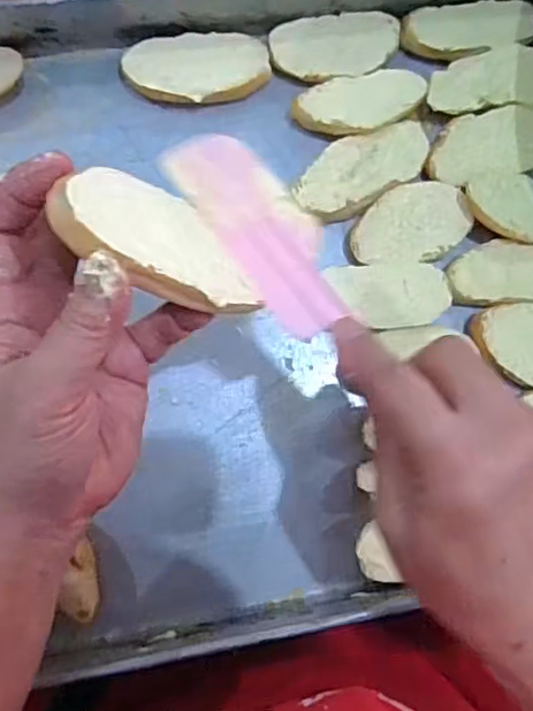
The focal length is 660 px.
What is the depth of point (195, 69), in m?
0.405
